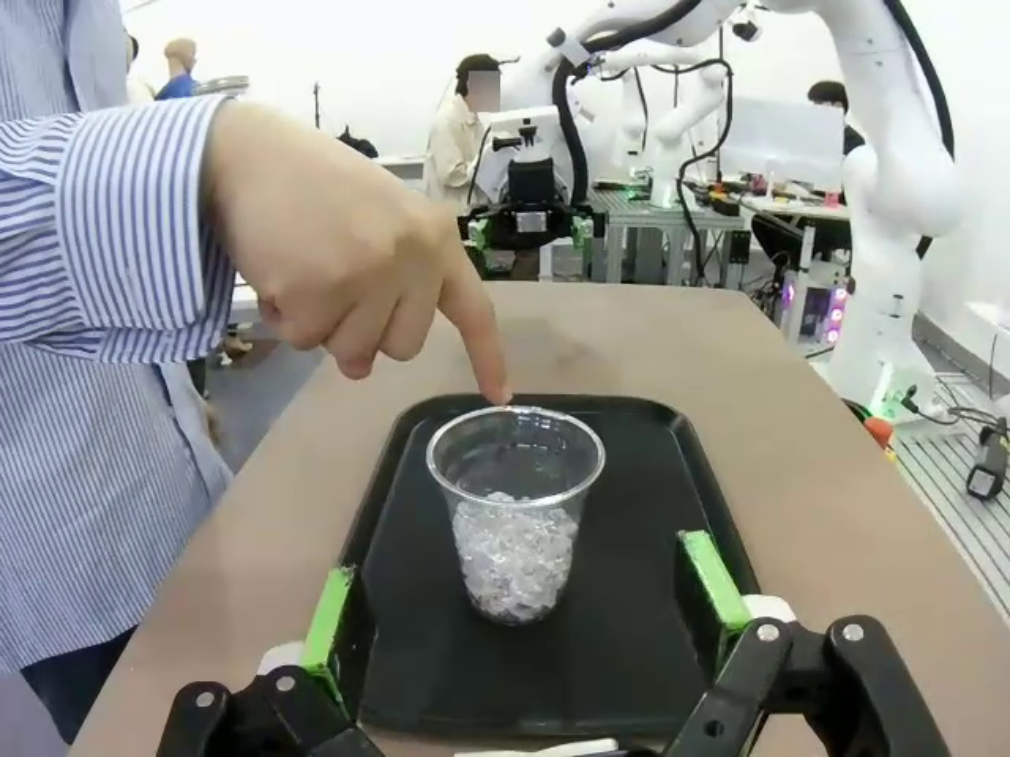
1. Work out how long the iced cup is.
0.119 metres
